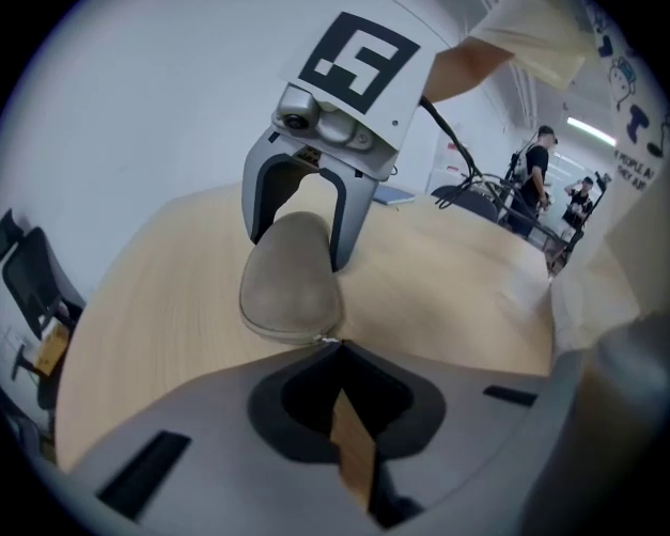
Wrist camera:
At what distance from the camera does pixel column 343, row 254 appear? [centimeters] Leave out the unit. 14.6
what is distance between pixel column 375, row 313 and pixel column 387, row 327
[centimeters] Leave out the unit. 1.7
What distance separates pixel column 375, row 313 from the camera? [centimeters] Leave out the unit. 14.2
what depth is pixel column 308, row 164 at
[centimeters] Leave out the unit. 11.9
